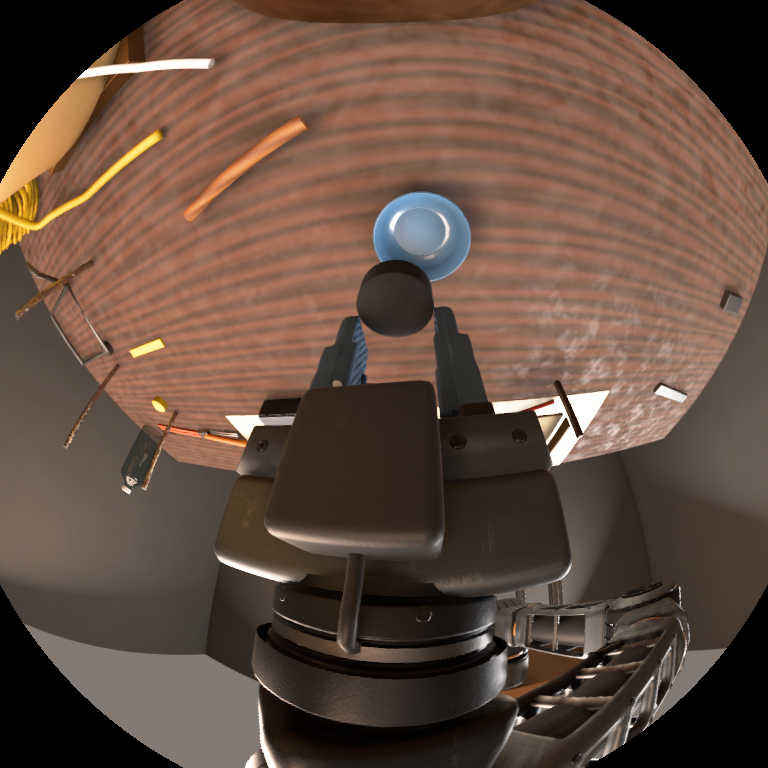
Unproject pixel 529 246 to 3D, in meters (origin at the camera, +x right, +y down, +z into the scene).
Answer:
(0.200, -0.189, 0.286)

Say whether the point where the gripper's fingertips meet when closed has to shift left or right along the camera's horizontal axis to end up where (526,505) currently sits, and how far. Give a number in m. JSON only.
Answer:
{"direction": "right", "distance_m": 0.024}

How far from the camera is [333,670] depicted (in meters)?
0.026

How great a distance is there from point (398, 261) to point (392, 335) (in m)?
0.044

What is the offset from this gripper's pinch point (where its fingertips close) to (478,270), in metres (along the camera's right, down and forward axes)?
(0.123, -0.126, 0.169)

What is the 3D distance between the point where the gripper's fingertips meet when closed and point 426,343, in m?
0.279

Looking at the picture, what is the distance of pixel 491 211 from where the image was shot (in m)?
0.261

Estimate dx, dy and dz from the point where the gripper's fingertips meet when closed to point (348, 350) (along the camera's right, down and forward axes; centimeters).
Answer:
(-2.6, 1.6, -3.0)

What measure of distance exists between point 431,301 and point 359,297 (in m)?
0.039

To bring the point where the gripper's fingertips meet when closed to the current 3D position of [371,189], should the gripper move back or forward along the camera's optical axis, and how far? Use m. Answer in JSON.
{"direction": "forward", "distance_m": 0.101}

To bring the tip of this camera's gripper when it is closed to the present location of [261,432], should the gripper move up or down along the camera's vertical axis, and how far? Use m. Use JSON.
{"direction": "down", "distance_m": 0.049}

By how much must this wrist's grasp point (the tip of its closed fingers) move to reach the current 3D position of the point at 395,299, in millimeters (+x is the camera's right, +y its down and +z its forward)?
(-3, -11, -25)

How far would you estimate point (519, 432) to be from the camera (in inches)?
2.57

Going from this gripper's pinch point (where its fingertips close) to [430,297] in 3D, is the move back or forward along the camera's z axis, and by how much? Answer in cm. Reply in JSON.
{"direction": "back", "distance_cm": 2.0}

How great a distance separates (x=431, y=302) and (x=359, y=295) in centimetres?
4.0

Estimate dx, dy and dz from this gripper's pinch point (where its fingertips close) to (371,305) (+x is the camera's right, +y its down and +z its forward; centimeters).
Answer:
(-1.6, -0.9, -2.0)

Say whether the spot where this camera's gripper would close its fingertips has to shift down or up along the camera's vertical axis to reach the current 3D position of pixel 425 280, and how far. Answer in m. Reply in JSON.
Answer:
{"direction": "up", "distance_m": 0.025}

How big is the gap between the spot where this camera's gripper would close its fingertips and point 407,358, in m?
0.298

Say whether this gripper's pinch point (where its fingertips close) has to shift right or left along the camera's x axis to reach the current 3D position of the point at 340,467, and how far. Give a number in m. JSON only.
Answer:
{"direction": "left", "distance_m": 0.017}

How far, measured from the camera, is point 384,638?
0.031 metres
